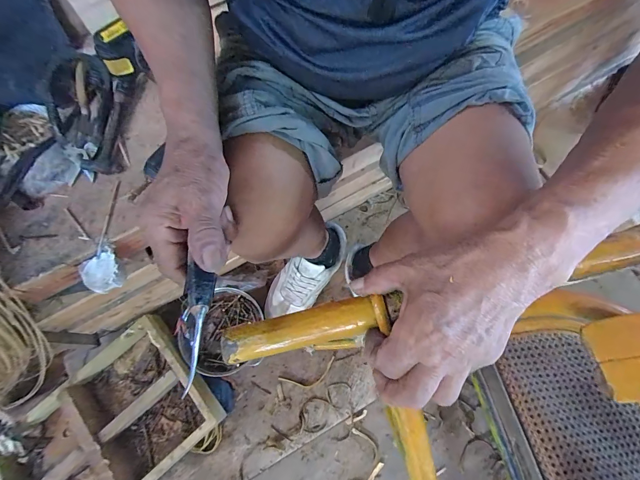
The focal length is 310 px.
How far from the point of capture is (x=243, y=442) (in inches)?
24.24

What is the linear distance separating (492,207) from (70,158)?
0.580 meters

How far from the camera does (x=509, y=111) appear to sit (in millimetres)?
293

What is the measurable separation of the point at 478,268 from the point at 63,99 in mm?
653

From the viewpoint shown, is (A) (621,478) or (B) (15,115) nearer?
(B) (15,115)

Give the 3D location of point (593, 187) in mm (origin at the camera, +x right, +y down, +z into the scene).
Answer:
(165, -32, 188)

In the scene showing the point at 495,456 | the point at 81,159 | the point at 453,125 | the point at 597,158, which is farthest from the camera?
the point at 495,456

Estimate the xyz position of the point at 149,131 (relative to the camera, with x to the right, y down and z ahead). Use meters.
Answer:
(-0.285, -0.181, 0.520)

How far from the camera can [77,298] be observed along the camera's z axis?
1.588ft

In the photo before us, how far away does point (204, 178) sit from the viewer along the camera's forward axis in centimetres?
22.9

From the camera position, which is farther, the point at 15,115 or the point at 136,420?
the point at 136,420

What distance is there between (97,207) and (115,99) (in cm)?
18.8

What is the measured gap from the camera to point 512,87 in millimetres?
297

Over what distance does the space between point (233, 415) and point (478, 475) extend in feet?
1.586

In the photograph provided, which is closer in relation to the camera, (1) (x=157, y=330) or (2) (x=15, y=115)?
(2) (x=15, y=115)

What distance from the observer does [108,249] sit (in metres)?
0.446

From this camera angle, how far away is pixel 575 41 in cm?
70.0

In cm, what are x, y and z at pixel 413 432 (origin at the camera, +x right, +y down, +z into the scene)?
(8.8, 18.1, 29.2)

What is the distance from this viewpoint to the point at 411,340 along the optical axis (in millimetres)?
206

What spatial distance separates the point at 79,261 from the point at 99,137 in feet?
0.652

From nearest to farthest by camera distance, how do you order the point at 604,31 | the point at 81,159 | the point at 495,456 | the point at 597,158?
1. the point at 597,158
2. the point at 81,159
3. the point at 495,456
4. the point at 604,31

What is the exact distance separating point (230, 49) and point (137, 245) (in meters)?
0.322

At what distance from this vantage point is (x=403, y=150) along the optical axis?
0.356 meters
